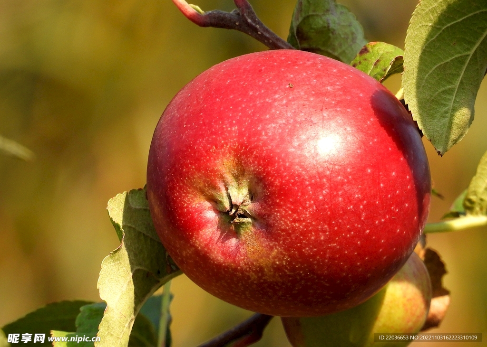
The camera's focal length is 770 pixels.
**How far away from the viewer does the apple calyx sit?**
About 20.0 cm

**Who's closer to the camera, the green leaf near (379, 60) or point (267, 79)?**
Point (267, 79)

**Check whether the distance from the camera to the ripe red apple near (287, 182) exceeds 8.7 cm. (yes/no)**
Yes

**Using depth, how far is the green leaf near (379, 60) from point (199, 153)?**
About 6.9 cm

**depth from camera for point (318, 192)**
About 19.3 cm

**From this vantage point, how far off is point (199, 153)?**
About 20.0 cm

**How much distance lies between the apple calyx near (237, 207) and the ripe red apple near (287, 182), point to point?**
About 1.6 cm

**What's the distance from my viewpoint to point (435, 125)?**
About 20.3 cm

